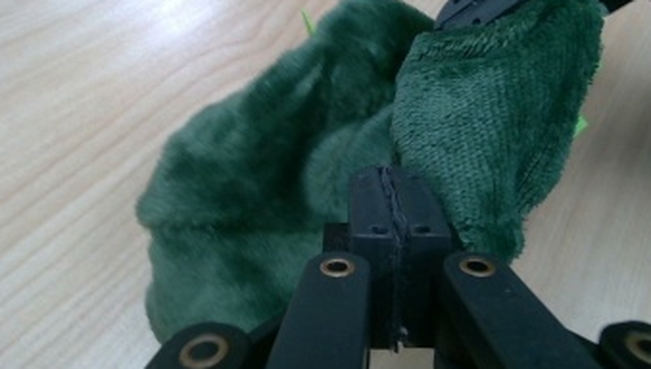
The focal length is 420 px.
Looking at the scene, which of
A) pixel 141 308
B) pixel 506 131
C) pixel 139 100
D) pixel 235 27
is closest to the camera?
pixel 506 131

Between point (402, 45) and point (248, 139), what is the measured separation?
0.261ft

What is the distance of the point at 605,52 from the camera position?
10.62 inches

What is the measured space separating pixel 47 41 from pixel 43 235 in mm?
117

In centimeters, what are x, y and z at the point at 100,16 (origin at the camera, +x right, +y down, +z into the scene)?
(-13.0, -9.7, 24.1)

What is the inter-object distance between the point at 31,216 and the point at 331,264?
0.542ft

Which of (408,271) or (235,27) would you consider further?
(235,27)

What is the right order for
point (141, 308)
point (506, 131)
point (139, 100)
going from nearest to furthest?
point (506, 131) → point (141, 308) → point (139, 100)

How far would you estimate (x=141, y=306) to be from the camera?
167mm

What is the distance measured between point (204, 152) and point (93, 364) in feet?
0.30

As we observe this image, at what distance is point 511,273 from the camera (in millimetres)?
69

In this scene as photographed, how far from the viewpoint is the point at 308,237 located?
0.13 m

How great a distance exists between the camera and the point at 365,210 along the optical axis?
0.287 ft

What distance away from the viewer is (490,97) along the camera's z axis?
0.11 m

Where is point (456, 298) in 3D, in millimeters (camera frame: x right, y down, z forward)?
(21, 18, 66)

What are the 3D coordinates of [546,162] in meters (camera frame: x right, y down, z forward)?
(0.066, -0.007, 0.121)

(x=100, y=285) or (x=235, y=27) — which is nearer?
(x=100, y=285)

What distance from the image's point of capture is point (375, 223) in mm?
83

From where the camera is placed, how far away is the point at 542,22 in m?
0.11

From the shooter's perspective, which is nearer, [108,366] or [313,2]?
[108,366]

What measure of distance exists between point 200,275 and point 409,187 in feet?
0.20

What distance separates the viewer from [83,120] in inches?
8.11
